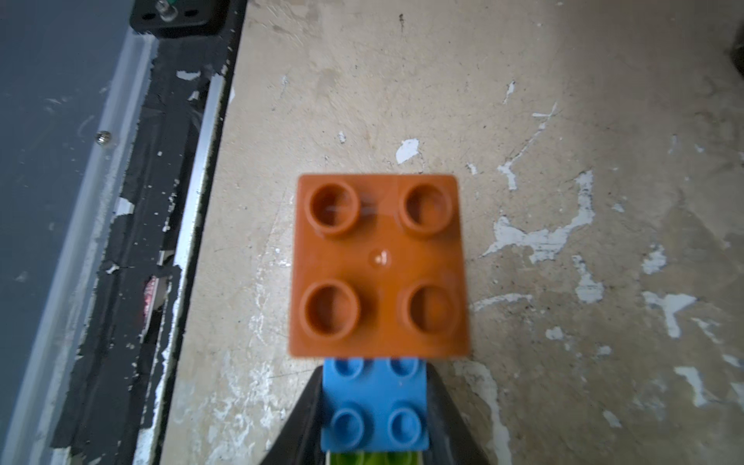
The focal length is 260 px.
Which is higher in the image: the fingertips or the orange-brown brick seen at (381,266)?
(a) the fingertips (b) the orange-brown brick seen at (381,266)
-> (b) the orange-brown brick seen at (381,266)
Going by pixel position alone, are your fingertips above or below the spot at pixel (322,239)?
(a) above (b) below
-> (b) below
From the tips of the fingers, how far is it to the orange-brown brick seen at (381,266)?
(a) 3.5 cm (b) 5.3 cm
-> (b) 5.3 cm
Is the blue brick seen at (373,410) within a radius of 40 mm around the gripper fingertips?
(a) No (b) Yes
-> (b) Yes
